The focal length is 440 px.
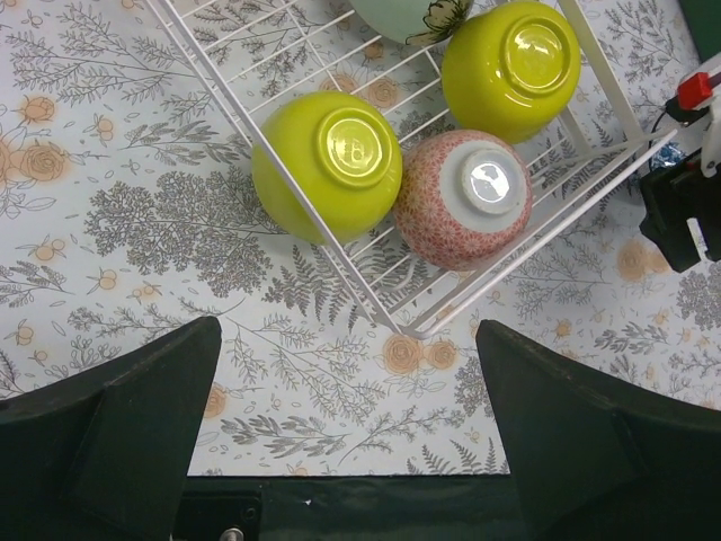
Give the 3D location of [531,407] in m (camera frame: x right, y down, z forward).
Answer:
(0.043, 0.032, 0.106)

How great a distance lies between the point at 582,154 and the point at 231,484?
1.415 ft

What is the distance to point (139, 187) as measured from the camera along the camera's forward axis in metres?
0.34

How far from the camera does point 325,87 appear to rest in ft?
1.26

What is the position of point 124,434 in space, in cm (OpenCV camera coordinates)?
(-4.6, 3.2, 8.9)

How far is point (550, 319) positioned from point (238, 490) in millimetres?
342

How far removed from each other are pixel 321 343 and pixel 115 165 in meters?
0.22

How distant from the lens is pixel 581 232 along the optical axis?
466mm

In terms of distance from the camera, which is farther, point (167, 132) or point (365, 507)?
point (365, 507)

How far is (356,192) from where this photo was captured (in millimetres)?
283

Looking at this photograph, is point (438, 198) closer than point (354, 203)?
No

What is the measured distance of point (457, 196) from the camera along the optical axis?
0.31 meters

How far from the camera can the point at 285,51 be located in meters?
0.37

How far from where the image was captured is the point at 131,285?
0.34 meters

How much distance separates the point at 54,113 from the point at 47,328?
0.526 feet

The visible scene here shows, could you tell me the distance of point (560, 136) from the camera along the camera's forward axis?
45.7 cm

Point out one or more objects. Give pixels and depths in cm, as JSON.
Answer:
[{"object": "yellow-green bowl", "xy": [327, 163], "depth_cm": 27.1}]

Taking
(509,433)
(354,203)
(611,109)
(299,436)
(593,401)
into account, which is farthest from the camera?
(611,109)
